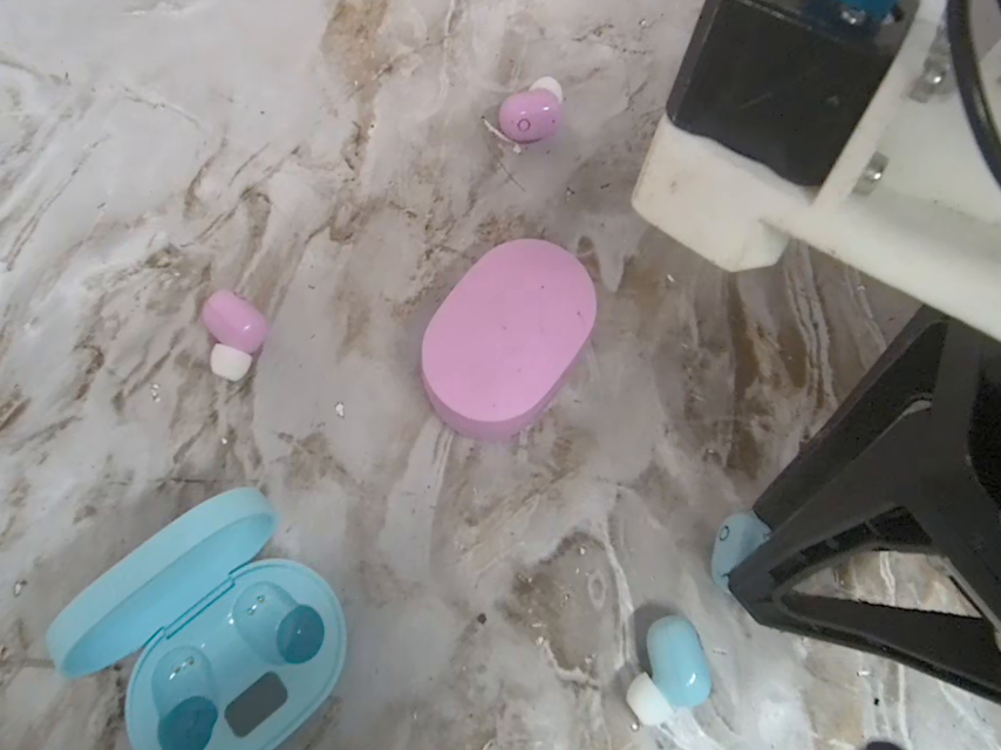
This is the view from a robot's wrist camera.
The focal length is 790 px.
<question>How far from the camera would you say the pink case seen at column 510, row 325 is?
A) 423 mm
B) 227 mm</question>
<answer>B) 227 mm</answer>
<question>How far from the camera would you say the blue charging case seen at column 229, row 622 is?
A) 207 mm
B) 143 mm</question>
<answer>A) 207 mm</answer>
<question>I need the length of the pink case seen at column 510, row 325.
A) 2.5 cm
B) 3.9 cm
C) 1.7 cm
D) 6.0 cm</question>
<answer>D) 6.0 cm</answer>
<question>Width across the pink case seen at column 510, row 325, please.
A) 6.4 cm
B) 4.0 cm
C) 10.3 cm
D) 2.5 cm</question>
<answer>B) 4.0 cm</answer>
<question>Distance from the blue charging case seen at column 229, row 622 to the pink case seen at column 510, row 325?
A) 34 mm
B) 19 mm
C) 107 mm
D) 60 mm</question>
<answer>C) 107 mm</answer>
